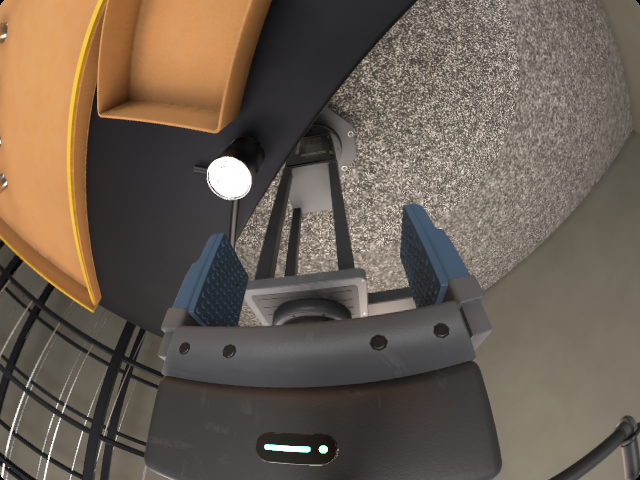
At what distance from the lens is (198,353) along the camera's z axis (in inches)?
2.47

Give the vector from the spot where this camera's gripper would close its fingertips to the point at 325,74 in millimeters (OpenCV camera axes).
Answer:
(11, -258, 177)

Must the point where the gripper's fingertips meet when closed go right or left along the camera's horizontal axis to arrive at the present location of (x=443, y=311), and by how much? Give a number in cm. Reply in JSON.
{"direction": "right", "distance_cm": 3.7}

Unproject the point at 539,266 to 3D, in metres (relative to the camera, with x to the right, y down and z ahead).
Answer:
(1.938, 0.234, 1.475)

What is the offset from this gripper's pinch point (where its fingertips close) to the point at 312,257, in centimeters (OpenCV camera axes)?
(-4.7, 11.2, 143.6)

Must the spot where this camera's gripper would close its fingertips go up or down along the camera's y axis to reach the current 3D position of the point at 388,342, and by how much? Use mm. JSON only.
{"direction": "down", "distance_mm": 24}

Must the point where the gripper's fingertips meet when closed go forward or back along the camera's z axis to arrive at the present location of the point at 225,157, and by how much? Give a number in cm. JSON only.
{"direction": "forward", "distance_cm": 16.5}

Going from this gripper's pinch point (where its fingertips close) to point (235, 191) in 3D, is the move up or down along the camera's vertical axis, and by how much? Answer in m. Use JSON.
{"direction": "up", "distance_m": 0.075}

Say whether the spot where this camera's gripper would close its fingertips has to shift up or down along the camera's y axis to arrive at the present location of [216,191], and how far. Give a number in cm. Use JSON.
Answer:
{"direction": "up", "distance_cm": 7.6}

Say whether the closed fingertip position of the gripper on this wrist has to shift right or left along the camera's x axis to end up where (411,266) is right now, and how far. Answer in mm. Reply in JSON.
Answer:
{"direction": "right", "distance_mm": 48}

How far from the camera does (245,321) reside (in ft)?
6.961

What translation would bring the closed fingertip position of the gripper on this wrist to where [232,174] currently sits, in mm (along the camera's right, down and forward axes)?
(-123, -96, 186)

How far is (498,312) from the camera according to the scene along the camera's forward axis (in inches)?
66.14

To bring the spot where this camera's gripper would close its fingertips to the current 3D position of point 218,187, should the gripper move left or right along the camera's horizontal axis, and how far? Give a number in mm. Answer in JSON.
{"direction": "left", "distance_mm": 150}

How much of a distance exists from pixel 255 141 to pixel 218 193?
0.370ft

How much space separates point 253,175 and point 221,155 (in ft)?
0.185

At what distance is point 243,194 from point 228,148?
0.255ft

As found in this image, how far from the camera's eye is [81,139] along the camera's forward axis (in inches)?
11.78

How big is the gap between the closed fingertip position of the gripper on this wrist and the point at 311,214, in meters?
1.225

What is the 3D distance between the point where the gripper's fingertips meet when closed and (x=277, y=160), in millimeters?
317
